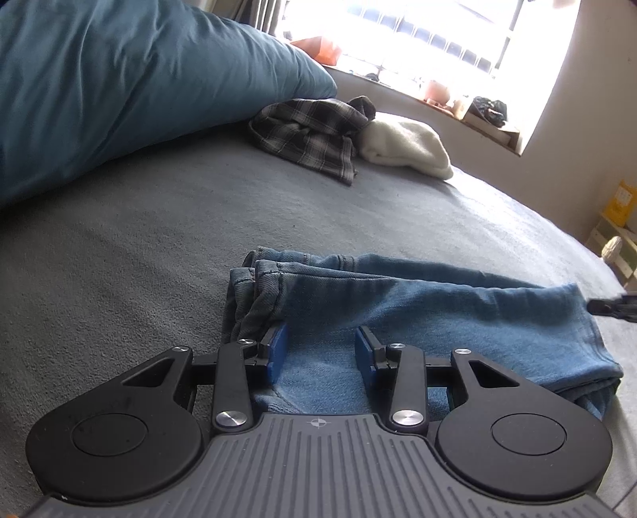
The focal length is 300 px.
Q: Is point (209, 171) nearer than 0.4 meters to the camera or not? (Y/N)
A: Y
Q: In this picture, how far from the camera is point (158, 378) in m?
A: Estimated at 0.079 meters.
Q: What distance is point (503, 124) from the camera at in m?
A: The camera is 1.373 meters from point (503, 124).
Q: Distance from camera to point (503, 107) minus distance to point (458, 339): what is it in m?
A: 1.294 meters, approximately.
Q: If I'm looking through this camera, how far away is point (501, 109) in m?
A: Roughly 1.462 meters from the viewpoint.
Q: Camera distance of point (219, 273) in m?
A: About 0.197 meters.
